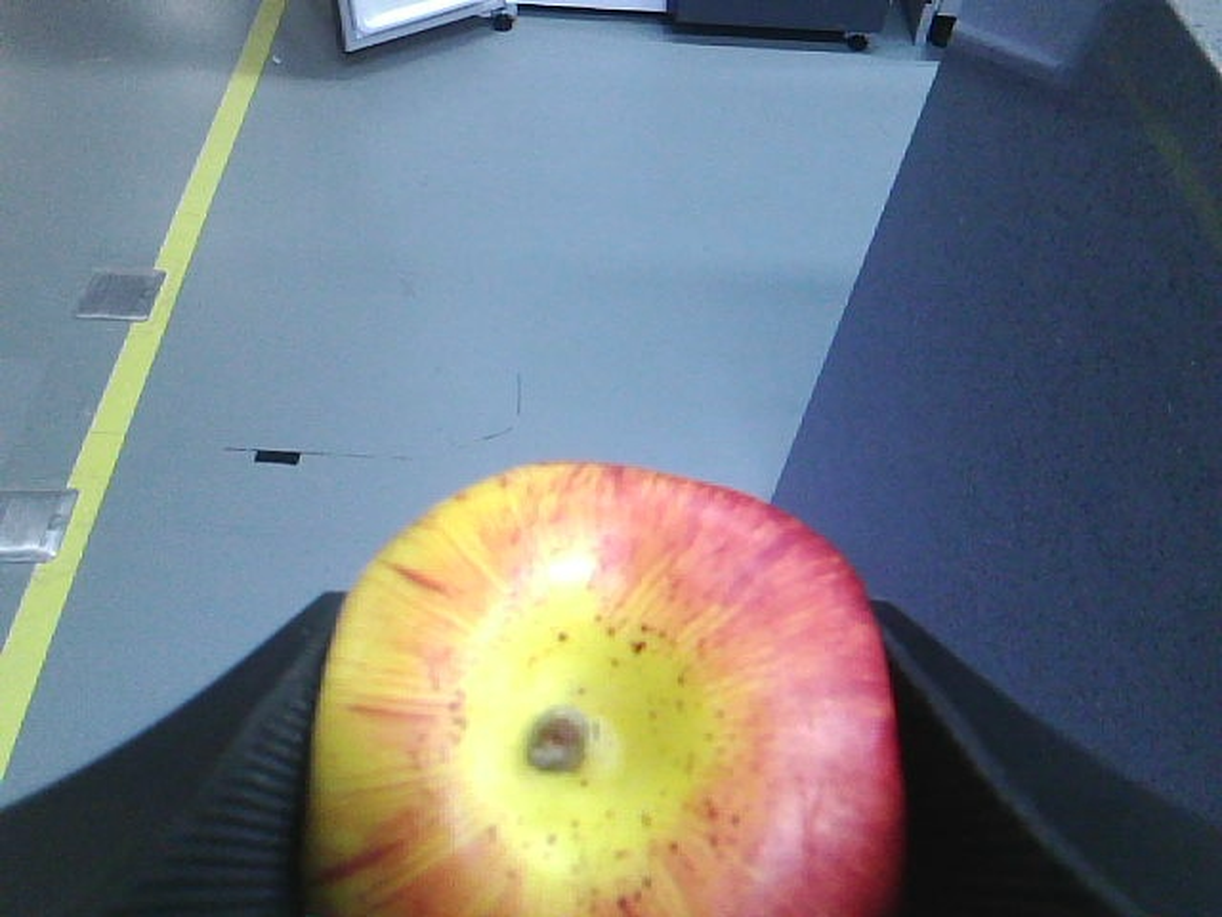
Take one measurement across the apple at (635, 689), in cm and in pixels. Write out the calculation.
Real size ≈ 5.8 cm
Opposite edges: (323, 689), (888, 689)
Size in pixels = 888 - 323 = 565 px
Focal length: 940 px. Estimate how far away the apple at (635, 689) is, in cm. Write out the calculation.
Depth = focal length × real size / size in pixels = 940 × 5.8 / 565 = 9.6 cm
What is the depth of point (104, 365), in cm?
148.1
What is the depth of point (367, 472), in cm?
138.9
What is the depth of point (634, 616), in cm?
10.0
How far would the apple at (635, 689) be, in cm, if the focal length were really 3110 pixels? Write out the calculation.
Depth = focal length × real size / size in pixels = 3110 × 5.8 / 565 = 31.9 cm
